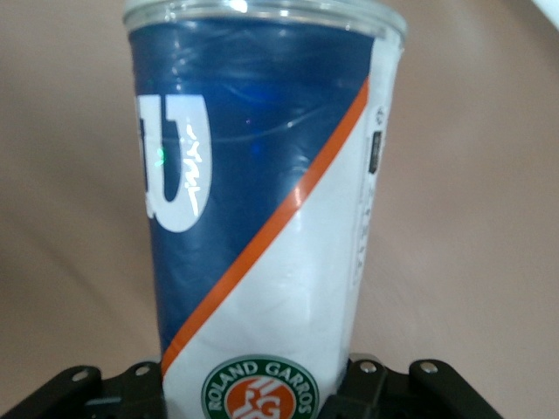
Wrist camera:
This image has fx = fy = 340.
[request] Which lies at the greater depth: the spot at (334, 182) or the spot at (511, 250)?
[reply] the spot at (511, 250)
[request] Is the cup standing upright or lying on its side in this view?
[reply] Upright
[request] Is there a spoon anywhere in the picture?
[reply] No, there isn't.
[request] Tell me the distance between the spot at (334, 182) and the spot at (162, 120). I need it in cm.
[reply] approx. 4.9 cm
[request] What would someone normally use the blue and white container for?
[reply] It is normally used for holding a drink.
